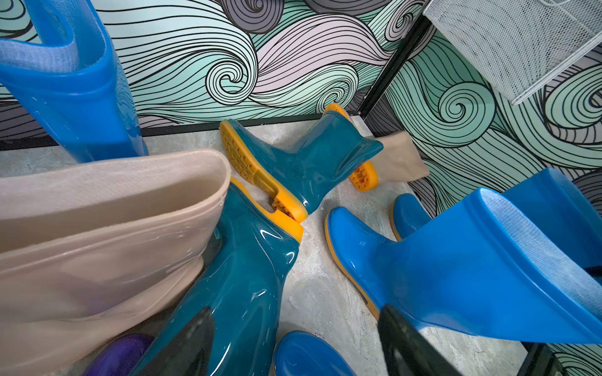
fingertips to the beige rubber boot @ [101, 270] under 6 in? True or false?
true

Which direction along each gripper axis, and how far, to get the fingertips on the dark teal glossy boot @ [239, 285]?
3.1 in to the left, 5.8 in down, 5.5 in forward

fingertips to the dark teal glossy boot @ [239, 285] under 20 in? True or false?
true

